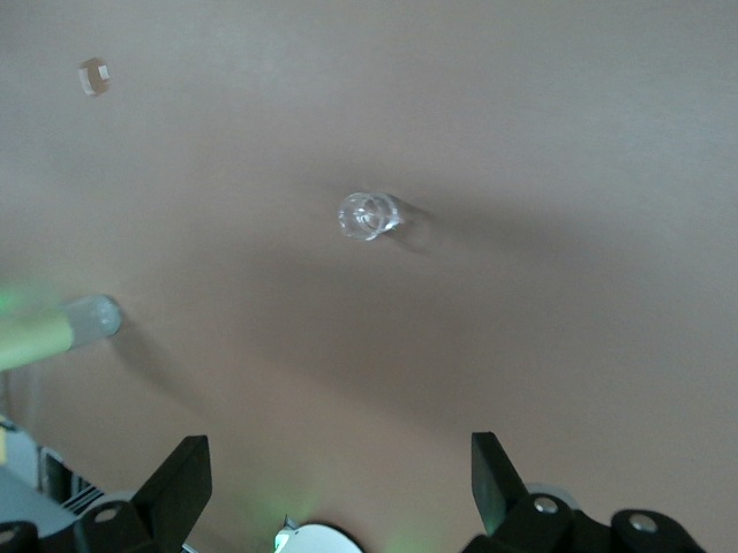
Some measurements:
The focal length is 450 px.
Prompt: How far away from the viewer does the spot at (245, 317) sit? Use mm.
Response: Close to 633mm.

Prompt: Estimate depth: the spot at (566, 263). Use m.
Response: The spot at (566, 263) sits about 0.441m away.

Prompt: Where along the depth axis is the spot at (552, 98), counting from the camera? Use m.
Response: About 0.415m from the camera.

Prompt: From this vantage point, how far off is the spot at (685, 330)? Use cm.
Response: I'd estimate 41.1cm.

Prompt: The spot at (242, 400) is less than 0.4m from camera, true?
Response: no

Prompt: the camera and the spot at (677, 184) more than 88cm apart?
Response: no

